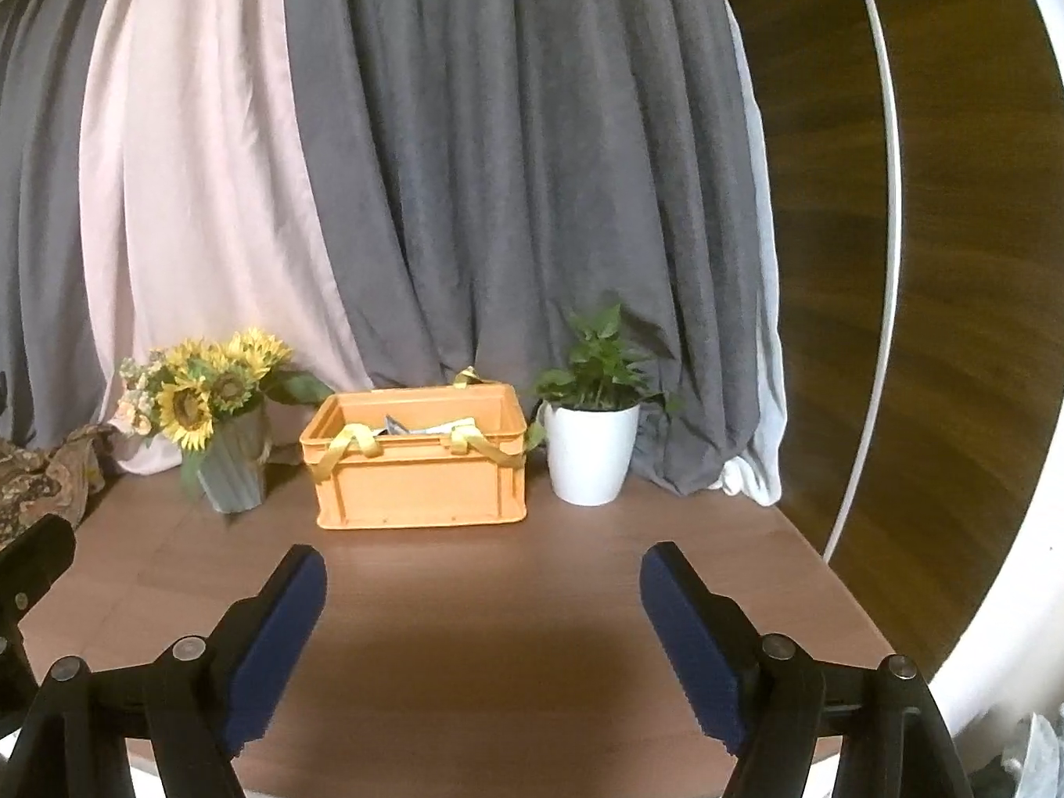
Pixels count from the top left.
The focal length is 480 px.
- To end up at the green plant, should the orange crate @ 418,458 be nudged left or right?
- Right
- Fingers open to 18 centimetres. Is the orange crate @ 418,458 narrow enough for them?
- No
